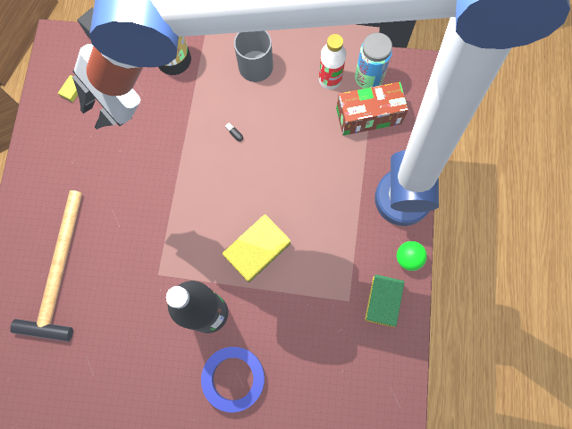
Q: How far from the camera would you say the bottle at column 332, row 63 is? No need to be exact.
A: approx. 108 cm
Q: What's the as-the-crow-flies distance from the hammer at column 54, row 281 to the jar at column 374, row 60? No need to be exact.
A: approx. 75 cm
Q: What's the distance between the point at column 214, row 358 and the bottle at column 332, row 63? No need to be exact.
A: approx. 60 cm
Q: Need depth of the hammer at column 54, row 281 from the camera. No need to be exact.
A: approx. 107 cm
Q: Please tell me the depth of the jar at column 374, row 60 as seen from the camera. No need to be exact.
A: approx. 107 cm
